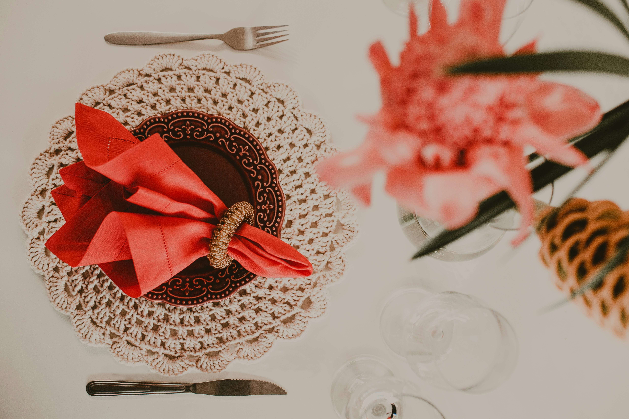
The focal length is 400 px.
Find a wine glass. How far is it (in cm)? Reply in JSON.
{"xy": [450, 338], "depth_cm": 43.0}
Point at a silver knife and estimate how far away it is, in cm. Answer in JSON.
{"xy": [185, 387], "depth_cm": 43.9}
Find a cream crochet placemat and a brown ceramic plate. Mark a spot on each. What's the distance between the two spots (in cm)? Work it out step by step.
Cream crochet placemat: at (253, 302), depth ≈ 43.5 cm
Brown ceramic plate: at (229, 183), depth ≈ 40.6 cm
Offset in the image plane ≈ 13.0 cm
Depth offset = 43.5 - 40.6 = 2.9 cm
Distance = √(offset in the image plane² + depth offset²) = √(13.0² + 2.9²) = 13.3 cm
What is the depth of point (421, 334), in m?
0.426
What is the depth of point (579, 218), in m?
0.236
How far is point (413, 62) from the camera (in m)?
0.218
